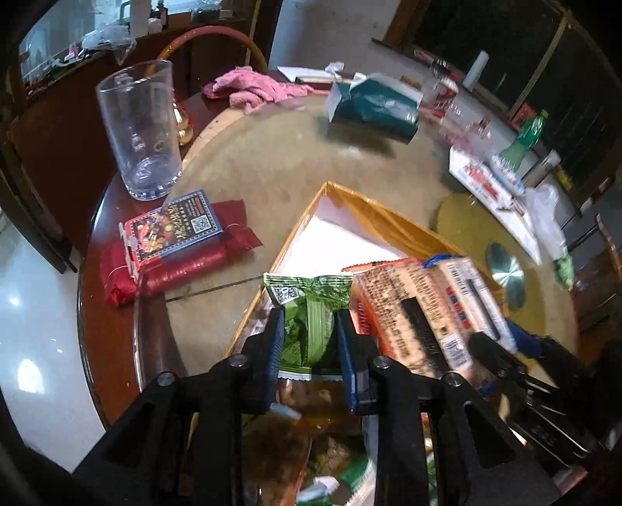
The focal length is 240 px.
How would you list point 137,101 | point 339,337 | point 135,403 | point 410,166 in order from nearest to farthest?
point 135,403 → point 339,337 → point 137,101 → point 410,166

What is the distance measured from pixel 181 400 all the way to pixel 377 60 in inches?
66.70

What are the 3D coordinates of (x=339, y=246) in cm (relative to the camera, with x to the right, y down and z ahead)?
(2.7, -0.9, 20.9)

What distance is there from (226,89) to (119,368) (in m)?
0.460

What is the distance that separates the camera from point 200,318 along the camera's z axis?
18.4cm

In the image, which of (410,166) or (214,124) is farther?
(410,166)

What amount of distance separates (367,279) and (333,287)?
4.1 cm

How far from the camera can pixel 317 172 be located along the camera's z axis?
30.7cm

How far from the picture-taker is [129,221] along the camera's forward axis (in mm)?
180

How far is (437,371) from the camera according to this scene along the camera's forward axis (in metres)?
0.121

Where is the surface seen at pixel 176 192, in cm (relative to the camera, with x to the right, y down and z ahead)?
(-15.2, -7.4, 23.7)

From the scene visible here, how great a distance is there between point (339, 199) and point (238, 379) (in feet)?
0.532

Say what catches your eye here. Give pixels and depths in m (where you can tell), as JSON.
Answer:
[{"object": "small green snack packet", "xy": [309, 319], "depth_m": 0.113}, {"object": "blue-edged pack", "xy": [472, 296], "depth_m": 0.160}, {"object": "orange cardboard box", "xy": [373, 212], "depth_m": 0.198}, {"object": "clear glass mug", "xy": [140, 129]}, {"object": "pink cloth", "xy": [257, 88], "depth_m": 0.345}]

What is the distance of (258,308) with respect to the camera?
0.432 ft

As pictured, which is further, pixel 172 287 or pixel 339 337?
pixel 172 287

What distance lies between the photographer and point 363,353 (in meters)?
0.085

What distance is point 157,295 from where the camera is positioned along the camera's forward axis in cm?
17.9

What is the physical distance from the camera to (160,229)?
0.182 m
